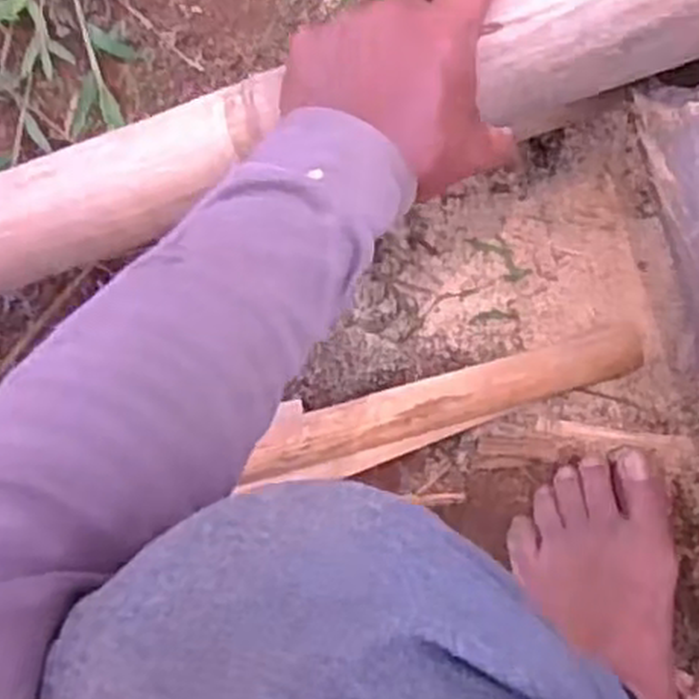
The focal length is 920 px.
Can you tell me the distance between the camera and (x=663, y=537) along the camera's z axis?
534mm

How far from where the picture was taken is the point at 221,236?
1.172 ft

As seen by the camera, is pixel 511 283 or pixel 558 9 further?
pixel 511 283

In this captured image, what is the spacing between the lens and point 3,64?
637mm

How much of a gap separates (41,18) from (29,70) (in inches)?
1.39

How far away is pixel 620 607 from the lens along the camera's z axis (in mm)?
530

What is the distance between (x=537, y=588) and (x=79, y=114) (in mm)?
433

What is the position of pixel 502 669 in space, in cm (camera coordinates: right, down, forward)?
(4.3, 8.9, 25.6)

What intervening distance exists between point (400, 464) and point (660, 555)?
172 millimetres

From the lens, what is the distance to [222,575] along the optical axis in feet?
0.760

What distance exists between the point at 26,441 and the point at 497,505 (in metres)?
0.367

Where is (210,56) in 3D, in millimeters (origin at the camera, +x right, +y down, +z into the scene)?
(-93, -200, 631)

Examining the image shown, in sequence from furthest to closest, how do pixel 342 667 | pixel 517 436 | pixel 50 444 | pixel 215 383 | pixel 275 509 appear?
pixel 517 436, pixel 215 383, pixel 50 444, pixel 275 509, pixel 342 667

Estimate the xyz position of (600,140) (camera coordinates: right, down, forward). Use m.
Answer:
(0.168, -0.139, 0.589)

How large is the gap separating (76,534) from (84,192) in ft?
0.858

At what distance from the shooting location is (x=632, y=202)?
587mm

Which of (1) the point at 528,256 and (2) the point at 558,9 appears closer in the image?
(2) the point at 558,9

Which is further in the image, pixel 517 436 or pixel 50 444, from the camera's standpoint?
pixel 517 436

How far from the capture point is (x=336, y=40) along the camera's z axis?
439mm

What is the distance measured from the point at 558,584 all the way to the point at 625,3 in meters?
0.338

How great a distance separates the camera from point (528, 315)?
0.591 m

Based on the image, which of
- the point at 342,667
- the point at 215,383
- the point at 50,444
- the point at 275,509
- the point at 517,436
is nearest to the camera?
the point at 342,667

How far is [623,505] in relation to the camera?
54.8 cm
